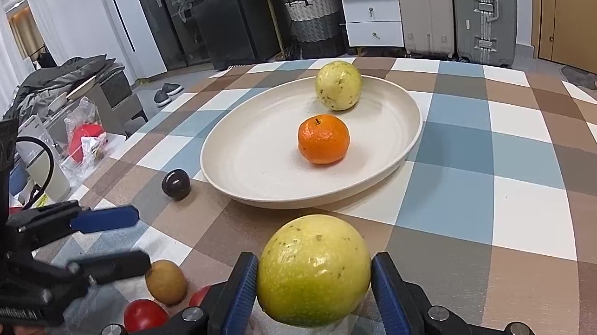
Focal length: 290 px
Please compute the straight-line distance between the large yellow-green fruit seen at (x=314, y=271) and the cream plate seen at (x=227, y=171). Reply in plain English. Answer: Approximately 189 millimetres.
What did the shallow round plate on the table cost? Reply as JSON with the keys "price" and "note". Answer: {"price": null, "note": "The photo can't show what the plate cost."}
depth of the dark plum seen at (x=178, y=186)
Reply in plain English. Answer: The depth is 260 millimetres.
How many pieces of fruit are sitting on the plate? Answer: Two pieces
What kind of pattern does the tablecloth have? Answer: Checked, with coloured squares
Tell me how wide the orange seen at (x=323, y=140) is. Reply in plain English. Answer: It's about 45 millimetres across.
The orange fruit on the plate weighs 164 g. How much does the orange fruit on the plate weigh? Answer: The orange fruit on the plate weighs 164 g.
